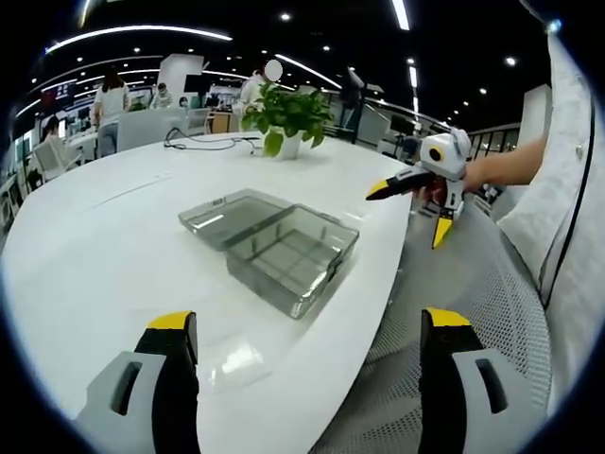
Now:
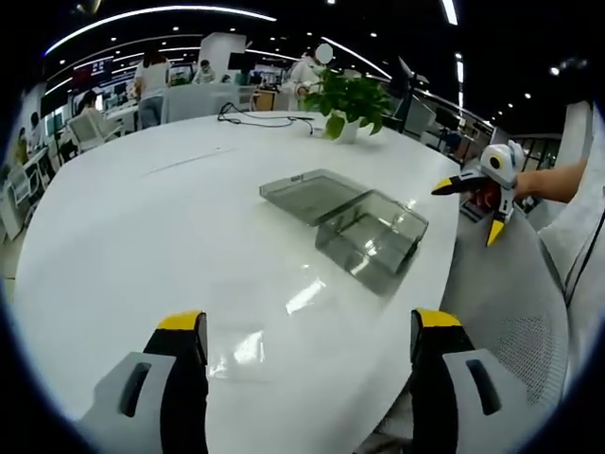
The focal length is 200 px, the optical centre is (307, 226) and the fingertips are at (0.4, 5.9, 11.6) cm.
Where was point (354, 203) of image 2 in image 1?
[272, 222]
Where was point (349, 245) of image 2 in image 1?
[258, 268]
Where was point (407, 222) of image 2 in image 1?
[335, 234]
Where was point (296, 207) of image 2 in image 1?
[209, 232]
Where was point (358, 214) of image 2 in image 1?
[281, 232]
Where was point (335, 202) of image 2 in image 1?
[252, 223]
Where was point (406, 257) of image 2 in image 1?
[329, 273]
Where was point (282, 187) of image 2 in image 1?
[203, 212]
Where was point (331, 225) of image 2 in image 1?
[242, 248]
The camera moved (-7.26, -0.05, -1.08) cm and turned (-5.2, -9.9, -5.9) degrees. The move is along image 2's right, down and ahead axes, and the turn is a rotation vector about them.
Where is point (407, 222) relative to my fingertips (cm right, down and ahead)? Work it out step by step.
Match in image 1: (335, 234)
Lens distortion: too large to triangulate
Depth ≈ 31.0 cm
Right of the camera ≈ 17.2 cm
Down from the camera ≈ -0.7 cm
Offset = (right, down, depth) - fingertips = (17.2, -0.7, 31.0) - (0.4, 5.9, 11.6) = (16.8, -6.6, 19.4) cm
Would closing now pinch that exact spot? no
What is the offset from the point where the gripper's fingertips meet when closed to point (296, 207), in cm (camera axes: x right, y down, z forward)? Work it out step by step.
Match in image 1: (209, 232)
Lens distortion: too large to triangulate
Depth ≈ 28.1 cm
Right of the camera = (x - centre x) · depth / focal length = (296 - 307) · 28.1 / 200 = -1.5 cm
Down from the camera = (y - centre y) · depth / focal length = (207 - 226) · 28.1 / 200 = -2.7 cm
Offset = (right, down, depth) - fingertips = (-1.5, -2.7, 28.1) - (0.4, 5.9, 11.6) = (-1.9, -8.6, 16.5) cm
Would closing now pinch that exact spot? no
